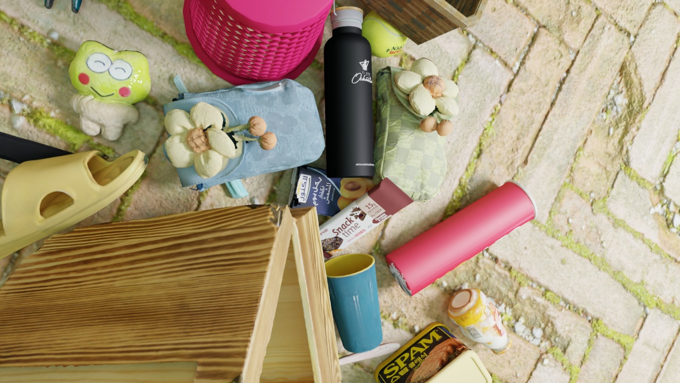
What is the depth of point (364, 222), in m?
0.645
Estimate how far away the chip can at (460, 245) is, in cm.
71.0
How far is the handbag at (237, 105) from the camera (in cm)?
59.1
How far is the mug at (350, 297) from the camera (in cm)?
68.1
